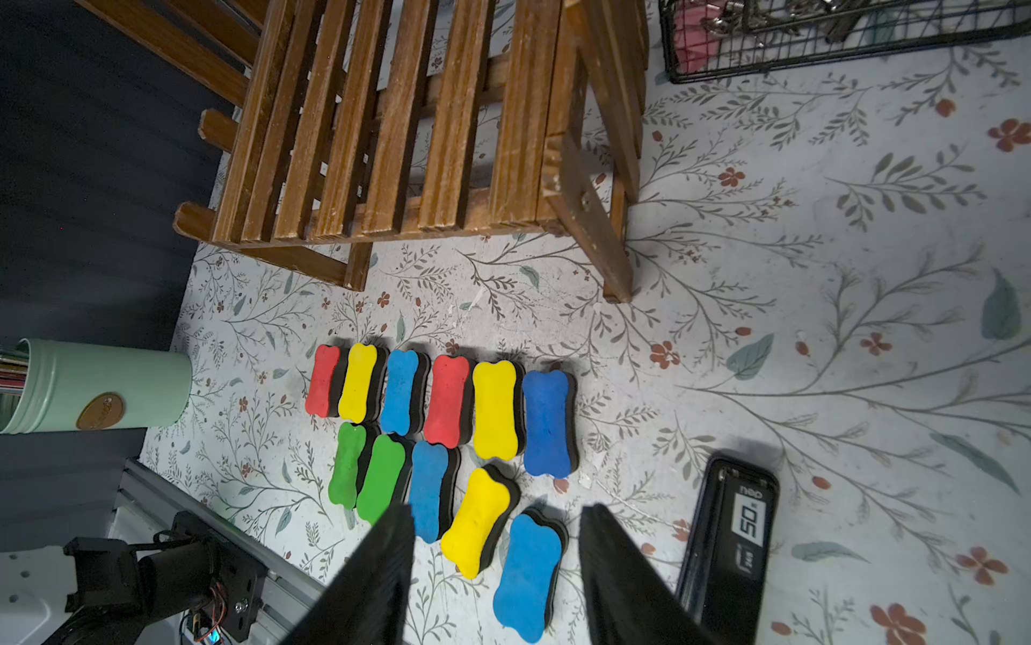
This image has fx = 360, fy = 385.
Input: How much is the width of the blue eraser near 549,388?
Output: 0.035 m
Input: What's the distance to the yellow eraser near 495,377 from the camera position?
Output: 0.295 m
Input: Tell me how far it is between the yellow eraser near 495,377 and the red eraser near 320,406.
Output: 0.211 m
